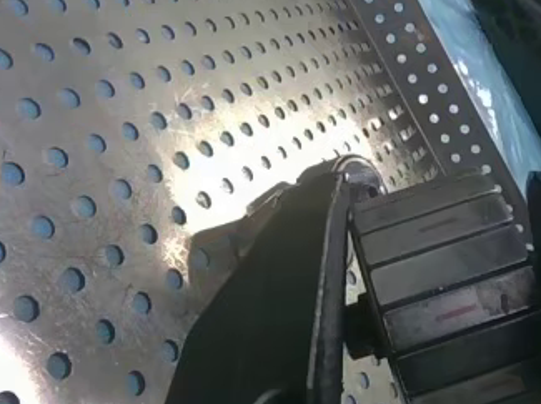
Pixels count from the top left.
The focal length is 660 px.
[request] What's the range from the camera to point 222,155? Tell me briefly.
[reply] The estimated depth of point 222,155 from the camera is 23cm.
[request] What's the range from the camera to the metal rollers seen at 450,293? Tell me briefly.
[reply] The estimated depth of the metal rollers seen at 450,293 from the camera is 9cm.
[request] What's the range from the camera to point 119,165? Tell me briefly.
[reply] The estimated depth of point 119,165 from the camera is 19cm.
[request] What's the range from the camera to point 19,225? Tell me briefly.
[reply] The estimated depth of point 19,225 from the camera is 16cm.
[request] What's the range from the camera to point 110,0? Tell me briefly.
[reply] The estimated depth of point 110,0 from the camera is 22cm.
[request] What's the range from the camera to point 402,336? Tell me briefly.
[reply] The estimated depth of point 402,336 from the camera is 9cm.
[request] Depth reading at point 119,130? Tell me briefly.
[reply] The z-distance from the camera to point 119,130 is 20cm.
